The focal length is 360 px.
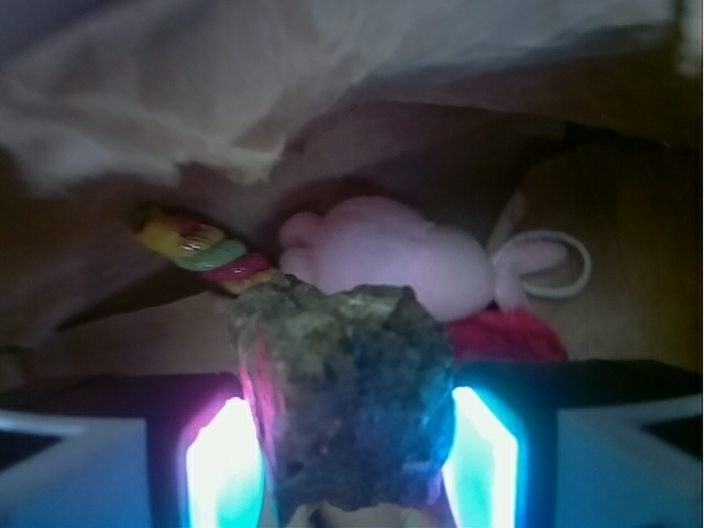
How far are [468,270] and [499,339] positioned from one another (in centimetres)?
2.7

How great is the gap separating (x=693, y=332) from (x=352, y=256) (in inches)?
5.37

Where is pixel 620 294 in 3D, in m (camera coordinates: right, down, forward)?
(0.114, 0.010, 0.138)

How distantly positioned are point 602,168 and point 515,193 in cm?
3.7

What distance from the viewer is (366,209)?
0.132 meters

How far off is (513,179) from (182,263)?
134mm

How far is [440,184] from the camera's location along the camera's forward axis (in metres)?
0.147

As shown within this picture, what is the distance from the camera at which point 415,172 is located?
148mm

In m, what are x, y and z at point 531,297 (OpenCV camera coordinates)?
(0.078, 0.012, 0.142)

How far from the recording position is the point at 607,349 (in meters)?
0.139

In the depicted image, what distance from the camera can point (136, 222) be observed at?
0.121 meters

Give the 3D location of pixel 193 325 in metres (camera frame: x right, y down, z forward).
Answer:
(-0.061, 0.024, 0.154)

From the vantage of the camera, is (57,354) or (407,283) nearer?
(407,283)

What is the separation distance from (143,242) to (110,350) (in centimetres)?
6.8

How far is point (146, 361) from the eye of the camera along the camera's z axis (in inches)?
6.16

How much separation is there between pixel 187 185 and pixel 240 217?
2.8 centimetres

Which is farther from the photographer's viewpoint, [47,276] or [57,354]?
[57,354]

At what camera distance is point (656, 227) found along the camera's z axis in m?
0.129

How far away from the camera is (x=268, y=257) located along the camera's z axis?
0.152m

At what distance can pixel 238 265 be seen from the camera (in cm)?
14.2
